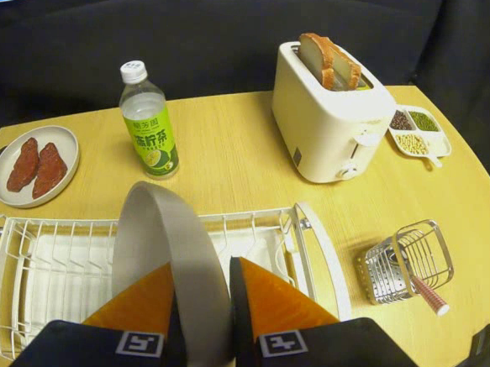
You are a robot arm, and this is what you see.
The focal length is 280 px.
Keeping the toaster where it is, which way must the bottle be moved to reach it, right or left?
right
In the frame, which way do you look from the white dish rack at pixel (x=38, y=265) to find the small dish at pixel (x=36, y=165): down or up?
up
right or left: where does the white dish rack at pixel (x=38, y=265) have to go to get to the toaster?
right
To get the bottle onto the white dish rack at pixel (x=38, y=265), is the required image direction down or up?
down
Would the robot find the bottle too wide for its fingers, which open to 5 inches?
no
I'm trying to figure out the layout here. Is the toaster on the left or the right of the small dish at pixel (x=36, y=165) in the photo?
right
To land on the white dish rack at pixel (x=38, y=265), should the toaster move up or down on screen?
down
